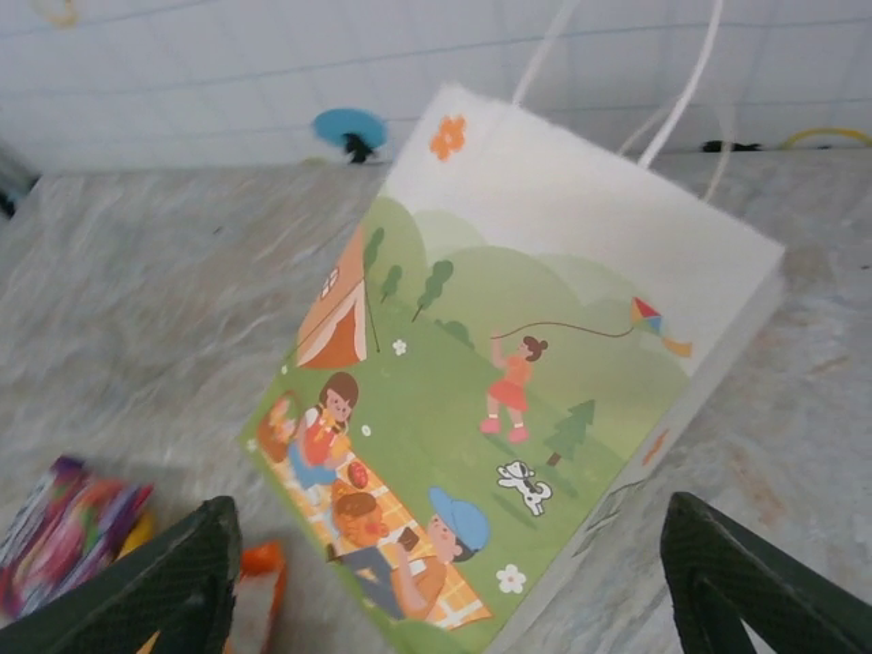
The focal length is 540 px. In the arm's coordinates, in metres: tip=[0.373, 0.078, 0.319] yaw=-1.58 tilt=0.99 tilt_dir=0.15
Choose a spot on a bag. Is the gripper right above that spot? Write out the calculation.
Bag: at (504, 409)
Where the gripper would land: (543, 586)
Gap right in the image ≈ -0.008 m
Gap up in the image ≈ 0.073 m
Image right, in the arm's axes = (cos(yaw), sin(yaw)) = (cos(-1.58), sin(-1.58)) = (-0.009, -1.000)
Image up, in the arm's axes = (-sin(yaw), cos(yaw)) = (1.000, -0.009)
Move = gap right * image right + gap up * image up = -0.008 * (-0.009, -1.000) + 0.073 * (1.000, -0.009) = (0.073, 0.007) m
Target = tip + move = (0.373, 0.078) + (0.073, 0.007) = (0.446, 0.085) m
Length of the move = sqrt(0.073^2 + 0.007^2) = 0.073 m
Lined up (within 0.02 m)? 0.073 >= 0.02, so no
